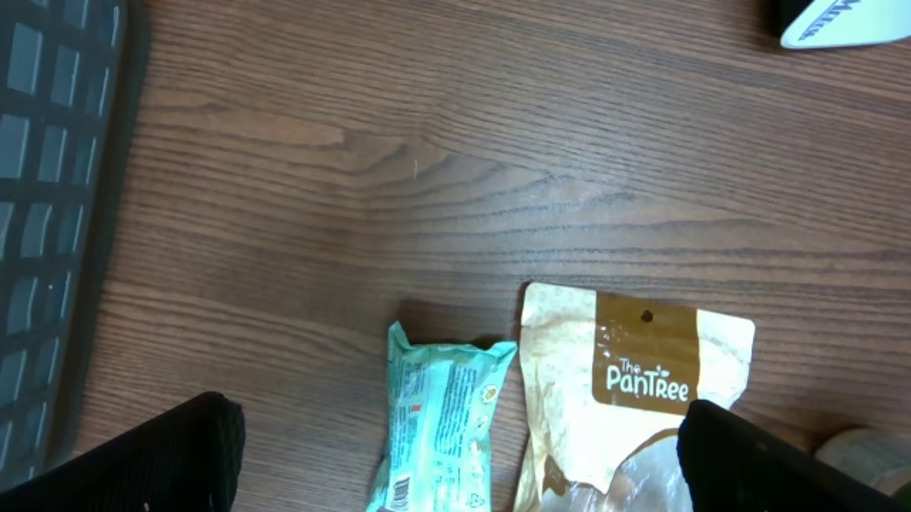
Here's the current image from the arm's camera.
- Is the x-value of the PanTree pouch near [624, 356] larger than that of the teal packet near [444, 377] in the image?
[A] yes
[B] no
- [A]
- Which half of a mirrored copy of this photo contains the PanTree pouch near [624, 356], right or left?
[A] left
[B] right
- [A]
